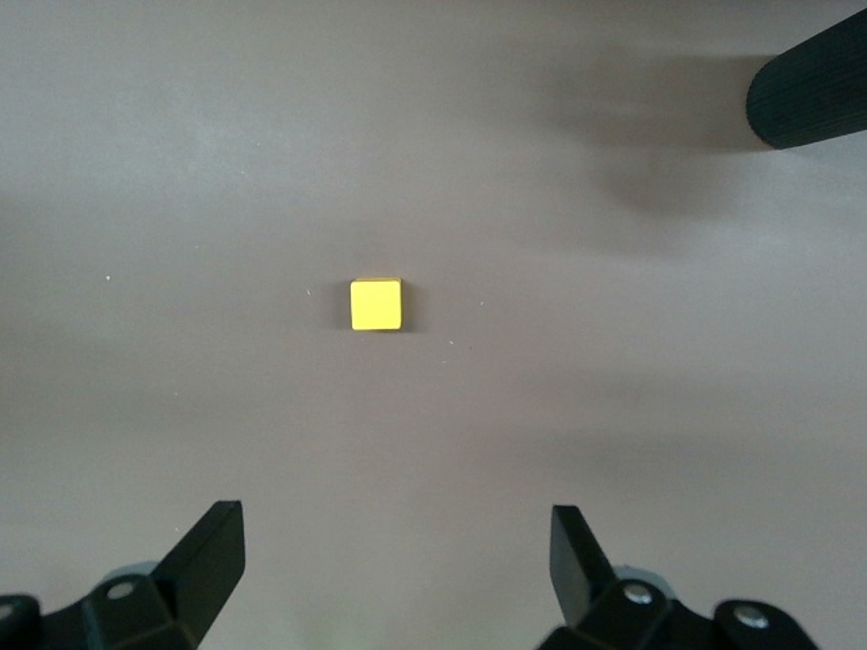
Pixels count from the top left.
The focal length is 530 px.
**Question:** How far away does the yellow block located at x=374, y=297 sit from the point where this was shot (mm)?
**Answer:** The camera is separated from the yellow block located at x=374, y=297 by 534 millimetres.

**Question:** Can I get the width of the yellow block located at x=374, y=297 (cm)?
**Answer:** The yellow block located at x=374, y=297 has a width of 5.0 centimetres.

